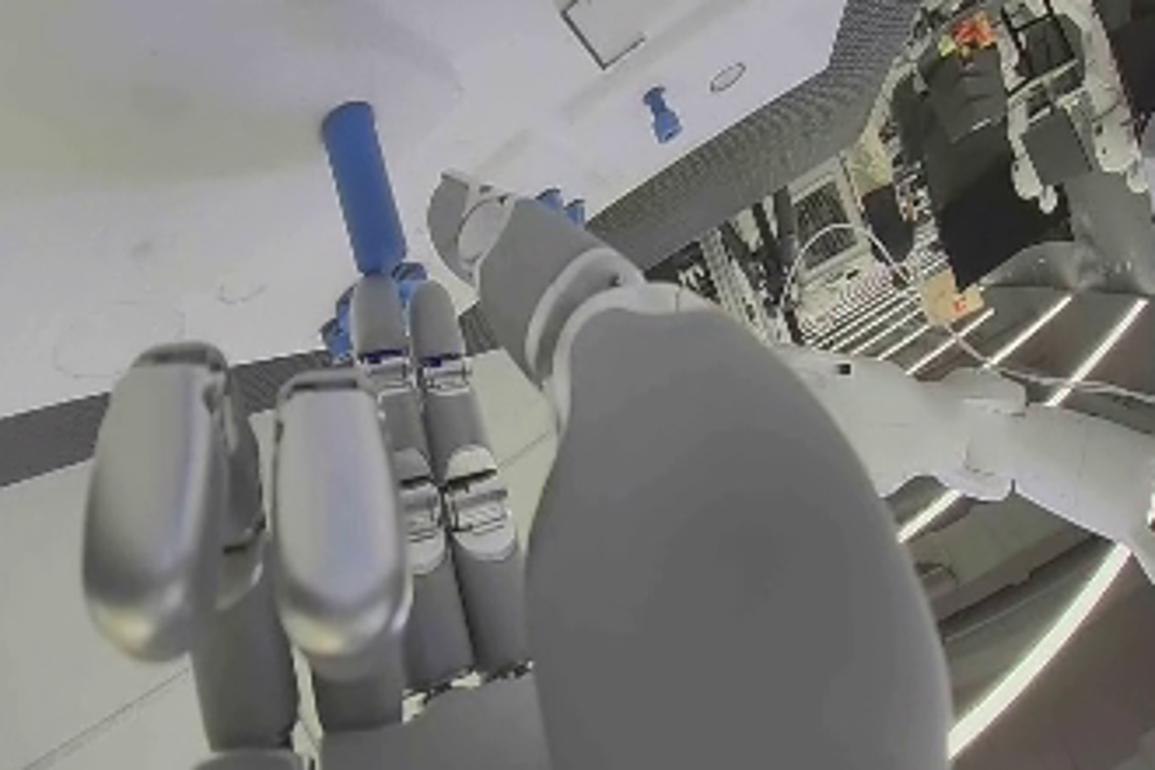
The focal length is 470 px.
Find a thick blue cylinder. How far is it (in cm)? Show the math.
Position in the image: (351, 141)
Edge pixels: (343, 107), (385, 274)
Size in the image = sqrt((385 - 343)**2 + (274 - 107)**2) = 172 px
True size ~ 4.5 cm
Depth = focal length * true size / size in the image = 470 * 4.5 / 172 = 12.3 cm
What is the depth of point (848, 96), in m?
0.362
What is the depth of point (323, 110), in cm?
12.1
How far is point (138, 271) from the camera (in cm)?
12.5
